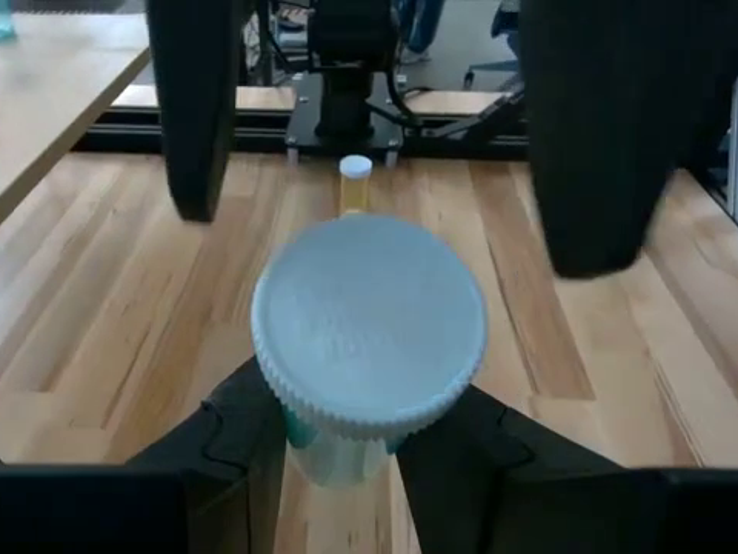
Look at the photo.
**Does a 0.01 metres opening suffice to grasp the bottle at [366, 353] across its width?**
No.

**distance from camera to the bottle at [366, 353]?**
I'd say 5.9 centimetres.

